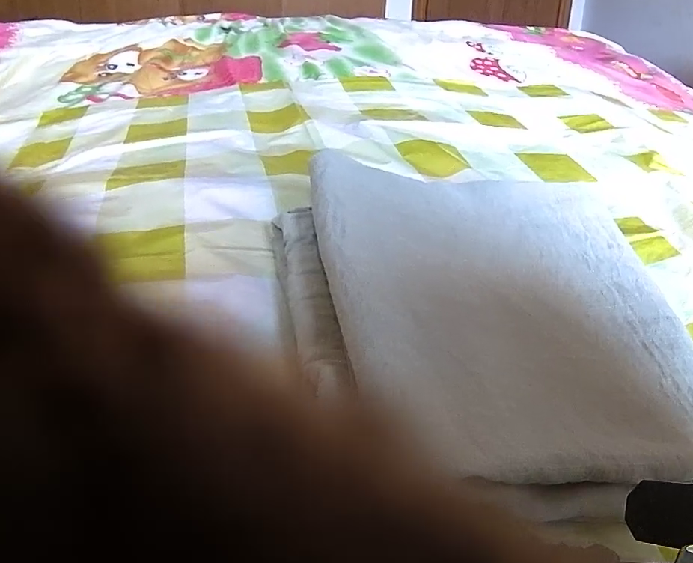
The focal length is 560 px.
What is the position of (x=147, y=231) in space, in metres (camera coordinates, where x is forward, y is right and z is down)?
(0.316, -0.116, -0.032)

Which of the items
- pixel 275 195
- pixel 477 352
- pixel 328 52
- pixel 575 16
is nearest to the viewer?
pixel 477 352

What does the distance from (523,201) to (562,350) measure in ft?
0.431

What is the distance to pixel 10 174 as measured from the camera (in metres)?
0.411

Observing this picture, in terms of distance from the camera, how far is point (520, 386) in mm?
199

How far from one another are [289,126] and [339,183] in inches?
8.81

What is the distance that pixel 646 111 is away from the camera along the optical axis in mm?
692

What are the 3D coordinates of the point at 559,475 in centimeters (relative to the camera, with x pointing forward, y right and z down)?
(16.1, 6.9, 5.9)

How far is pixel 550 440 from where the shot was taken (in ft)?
0.569

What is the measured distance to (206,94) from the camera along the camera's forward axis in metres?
0.582

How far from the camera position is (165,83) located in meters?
0.639

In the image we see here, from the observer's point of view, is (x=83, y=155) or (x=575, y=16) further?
(x=575, y=16)

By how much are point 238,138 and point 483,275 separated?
0.272 meters

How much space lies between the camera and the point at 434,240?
0.901ft

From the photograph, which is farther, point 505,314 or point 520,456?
point 505,314

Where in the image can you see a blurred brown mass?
[132,431]

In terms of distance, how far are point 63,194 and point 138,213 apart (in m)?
0.077

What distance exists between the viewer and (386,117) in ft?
1.688
